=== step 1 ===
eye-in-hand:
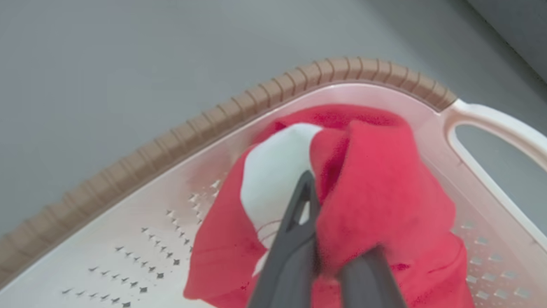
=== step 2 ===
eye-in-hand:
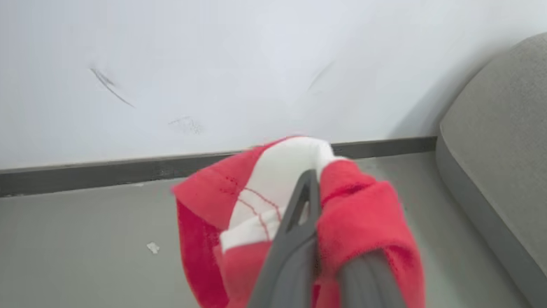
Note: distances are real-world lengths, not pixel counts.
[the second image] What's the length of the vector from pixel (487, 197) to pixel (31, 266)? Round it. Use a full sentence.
The real-world distance between pixel (487, 197) and pixel (31, 266) is approximately 61 centimeters.
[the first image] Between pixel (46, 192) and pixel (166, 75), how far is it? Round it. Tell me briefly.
The distance separating pixel (166, 75) and pixel (46, 192) is roughly 12 centimeters.
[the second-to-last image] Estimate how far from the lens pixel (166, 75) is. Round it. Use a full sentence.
Seen from the camera, pixel (166, 75) lies at a depth of 31 centimeters.
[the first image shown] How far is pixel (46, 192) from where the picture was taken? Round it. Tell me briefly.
From the lens, pixel (46, 192) is about 28 centimeters away.
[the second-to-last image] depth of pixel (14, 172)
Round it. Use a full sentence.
Seen from the camera, pixel (14, 172) lies at a depth of 28 centimeters.
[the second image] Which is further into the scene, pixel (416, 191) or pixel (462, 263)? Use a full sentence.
Comparing pixel (462, 263) and pixel (416, 191), the more distant object is pixel (416, 191).
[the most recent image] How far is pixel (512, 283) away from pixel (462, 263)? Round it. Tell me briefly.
The Euclidean distance from pixel (512, 283) to pixel (462, 263) measures 9 centimeters.
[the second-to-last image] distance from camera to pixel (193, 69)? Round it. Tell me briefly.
The distance from the camera to pixel (193, 69) is 30 centimeters.
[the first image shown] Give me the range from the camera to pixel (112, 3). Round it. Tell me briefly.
The depth at pixel (112, 3) is 32 centimeters.
